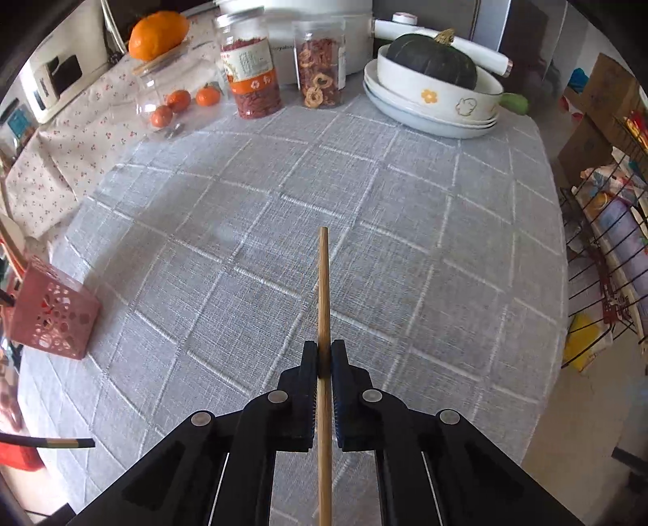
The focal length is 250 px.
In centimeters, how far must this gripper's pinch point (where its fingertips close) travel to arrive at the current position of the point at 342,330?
3.3

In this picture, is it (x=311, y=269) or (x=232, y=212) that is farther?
(x=232, y=212)

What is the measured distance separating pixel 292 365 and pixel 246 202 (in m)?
0.139

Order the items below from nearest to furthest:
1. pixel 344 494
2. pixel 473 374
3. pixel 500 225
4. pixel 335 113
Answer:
pixel 344 494
pixel 473 374
pixel 500 225
pixel 335 113

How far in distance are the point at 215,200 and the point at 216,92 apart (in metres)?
0.223

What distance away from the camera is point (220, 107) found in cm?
26.9

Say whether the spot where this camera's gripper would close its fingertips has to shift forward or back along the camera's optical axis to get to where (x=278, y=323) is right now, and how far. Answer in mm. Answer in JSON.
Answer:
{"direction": "forward", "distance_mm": 34}

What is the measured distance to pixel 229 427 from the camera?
2.67 inches

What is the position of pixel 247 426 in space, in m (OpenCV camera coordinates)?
(-0.023, 0.042, 0.063)

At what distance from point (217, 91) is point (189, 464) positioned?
1.358ft

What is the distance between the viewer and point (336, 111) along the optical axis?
0.796 feet

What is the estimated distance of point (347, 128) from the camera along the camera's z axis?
23.0 centimetres

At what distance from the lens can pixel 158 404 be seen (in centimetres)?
14.3

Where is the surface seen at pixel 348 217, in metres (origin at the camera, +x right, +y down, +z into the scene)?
(0.018, -0.053, 0.189)

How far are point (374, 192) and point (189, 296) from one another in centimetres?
17.1

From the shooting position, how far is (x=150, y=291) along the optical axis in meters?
0.175

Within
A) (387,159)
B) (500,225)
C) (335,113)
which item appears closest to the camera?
(500,225)

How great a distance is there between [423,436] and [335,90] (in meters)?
0.323

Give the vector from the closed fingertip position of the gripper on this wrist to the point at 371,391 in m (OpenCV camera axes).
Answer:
(0.015, 0.001, -0.049)

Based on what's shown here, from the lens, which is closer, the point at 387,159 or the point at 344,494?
the point at 344,494

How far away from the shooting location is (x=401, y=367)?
0.490 feet

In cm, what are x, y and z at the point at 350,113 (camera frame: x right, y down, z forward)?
(3.0, -20.1, 24.1)

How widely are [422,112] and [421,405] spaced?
0.258 metres

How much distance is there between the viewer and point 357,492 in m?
0.120

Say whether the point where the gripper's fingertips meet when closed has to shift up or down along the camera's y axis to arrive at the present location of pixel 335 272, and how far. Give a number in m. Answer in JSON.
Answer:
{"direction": "up", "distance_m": 0.045}

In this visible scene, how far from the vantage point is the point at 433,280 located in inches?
6.62

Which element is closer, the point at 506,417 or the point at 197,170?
the point at 506,417
